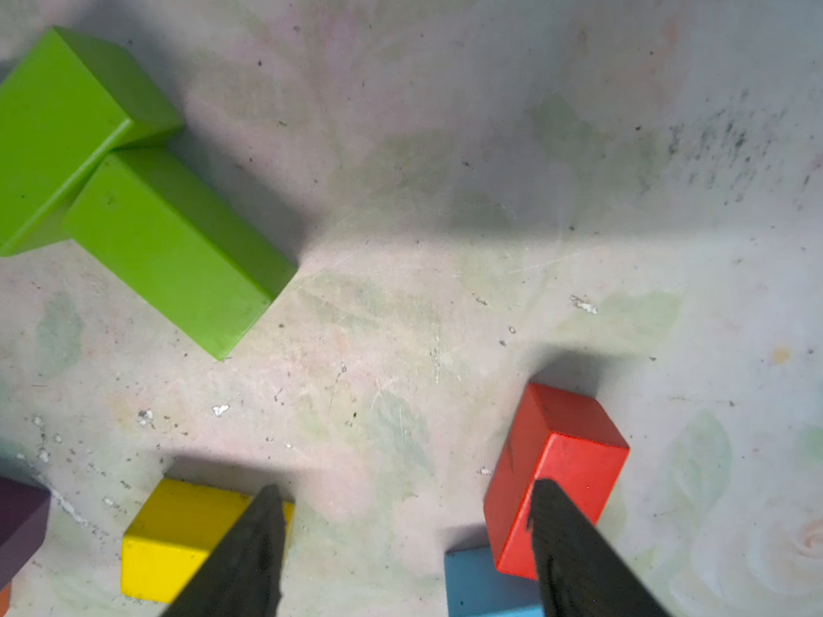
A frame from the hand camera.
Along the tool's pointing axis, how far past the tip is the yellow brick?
1.7 inches
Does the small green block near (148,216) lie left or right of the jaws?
Left
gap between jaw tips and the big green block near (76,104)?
5.0 inches
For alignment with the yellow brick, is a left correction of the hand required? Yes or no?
Yes
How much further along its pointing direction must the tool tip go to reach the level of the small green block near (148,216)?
2.1 inches
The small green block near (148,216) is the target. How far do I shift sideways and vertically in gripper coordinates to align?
Left: 2.9 inches, then up: 1.6 inches
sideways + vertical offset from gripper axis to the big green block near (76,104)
Left: 3.5 inches, then up: 2.7 inches
